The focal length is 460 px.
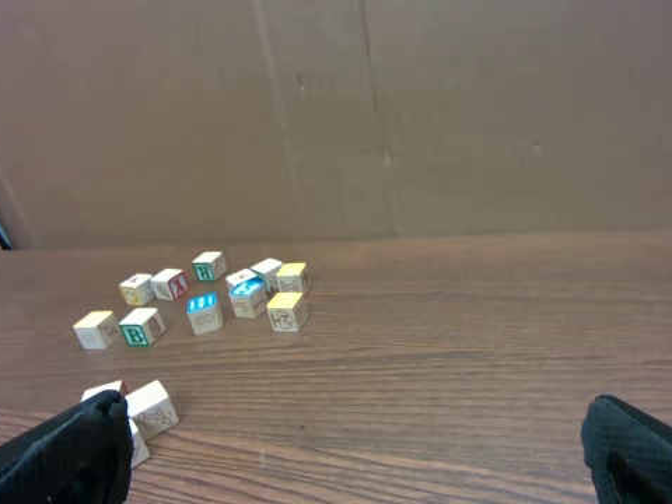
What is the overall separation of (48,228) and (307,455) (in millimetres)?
867

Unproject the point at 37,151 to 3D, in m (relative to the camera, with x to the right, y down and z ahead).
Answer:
(-0.547, -0.184, 0.867)

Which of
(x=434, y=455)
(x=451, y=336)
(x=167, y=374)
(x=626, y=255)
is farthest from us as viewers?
(x=626, y=255)

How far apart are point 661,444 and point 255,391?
14.41 inches

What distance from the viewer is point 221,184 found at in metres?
0.74

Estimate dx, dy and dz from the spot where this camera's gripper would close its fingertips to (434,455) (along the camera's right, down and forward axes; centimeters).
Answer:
(6.1, 10.4, 20.8)

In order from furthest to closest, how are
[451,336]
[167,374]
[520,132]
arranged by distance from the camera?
1. [520,132]
2. [167,374]
3. [451,336]

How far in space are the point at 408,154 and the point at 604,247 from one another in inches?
10.63

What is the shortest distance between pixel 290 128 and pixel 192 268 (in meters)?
0.25

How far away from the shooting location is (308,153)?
0.66m

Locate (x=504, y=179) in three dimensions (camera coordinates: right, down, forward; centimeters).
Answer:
(22.2, -9.5, 58.2)

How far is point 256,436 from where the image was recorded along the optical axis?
0.35 meters

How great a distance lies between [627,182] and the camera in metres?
0.53

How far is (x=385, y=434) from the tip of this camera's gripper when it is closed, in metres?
0.26

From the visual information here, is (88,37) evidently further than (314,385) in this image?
Yes

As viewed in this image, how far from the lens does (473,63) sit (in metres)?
0.53

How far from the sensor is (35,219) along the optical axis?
0.96 m

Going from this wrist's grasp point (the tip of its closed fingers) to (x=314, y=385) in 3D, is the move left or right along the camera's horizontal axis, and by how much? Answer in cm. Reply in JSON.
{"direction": "left", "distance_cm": 2.4}

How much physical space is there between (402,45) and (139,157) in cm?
47.8

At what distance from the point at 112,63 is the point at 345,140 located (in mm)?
388

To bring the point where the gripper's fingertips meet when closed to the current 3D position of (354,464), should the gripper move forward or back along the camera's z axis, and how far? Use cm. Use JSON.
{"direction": "forward", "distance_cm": 21.6}

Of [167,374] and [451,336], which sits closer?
[451,336]

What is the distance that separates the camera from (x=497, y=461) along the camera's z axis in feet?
0.95

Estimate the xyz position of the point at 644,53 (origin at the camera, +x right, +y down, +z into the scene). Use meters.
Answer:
(0.338, -0.217, 0.470)

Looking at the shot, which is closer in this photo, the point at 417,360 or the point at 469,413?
the point at 469,413

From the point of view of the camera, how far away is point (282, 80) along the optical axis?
24.62 inches

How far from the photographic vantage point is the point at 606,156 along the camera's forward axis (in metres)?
0.53
